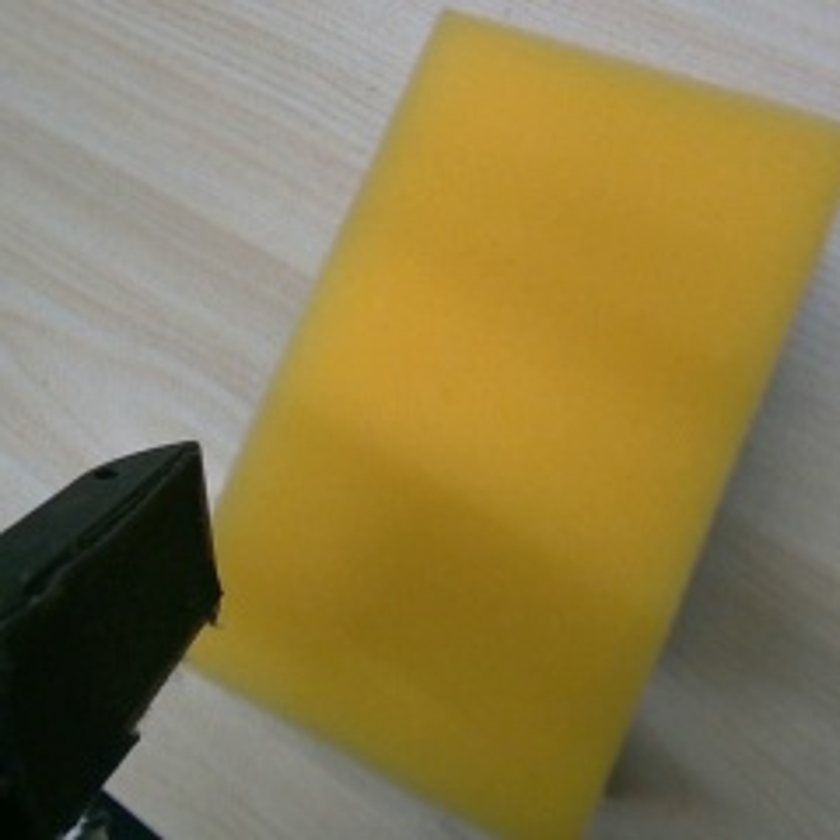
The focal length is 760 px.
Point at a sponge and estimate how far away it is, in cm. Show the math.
Pixel: (533, 397)
Edge pixels: (364, 758), (648, 73)
Size in pixels = sqrt((648 - 364)**2 + (758 - 73)**2) = 742 px
True size ~ 10.9 cm
Distance = focal length * true size / size in pixels = 760 * 10.9 / 742 = 11.2 cm
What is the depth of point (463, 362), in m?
0.114
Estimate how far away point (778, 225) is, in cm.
10.7
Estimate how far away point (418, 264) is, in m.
0.117
